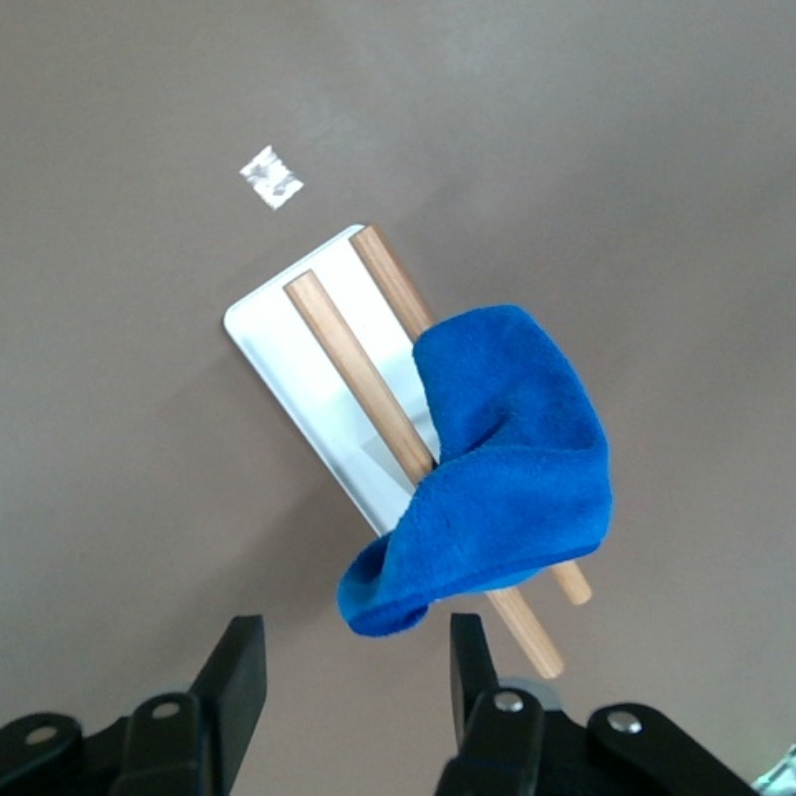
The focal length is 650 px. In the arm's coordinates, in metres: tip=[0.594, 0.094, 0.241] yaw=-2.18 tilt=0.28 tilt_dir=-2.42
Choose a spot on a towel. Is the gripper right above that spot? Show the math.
Towel: at (501, 471)
Where the gripper would land: (274, 448)
Error right in the image: about 0.074 m
Error up in the image: about 0.021 m, ignoring height (the point only appears below the landing spot because of the viewpoint)
Image right, in the arm's axes = (cos(yaw), sin(yaw)) = (cos(-2.18), sin(-2.18)) = (-0.572, -0.820)
Image up, in the arm's axes = (-sin(yaw), cos(yaw)) = (0.820, -0.572)
Move = error right * image right + error up * image up = 0.074 * (-0.572, -0.820) + 0.021 * (0.820, -0.572) = (-0.025, -0.073) m
New position = tip + move = (0.594, 0.094) + (-0.025, -0.073) = (0.569, 0.021) m
Length of the move = sqrt((-0.025)^2 + (-0.073)^2) = 0.077 m
Lined up (within 0.02 m)? 0.077 >= 0.02, so no
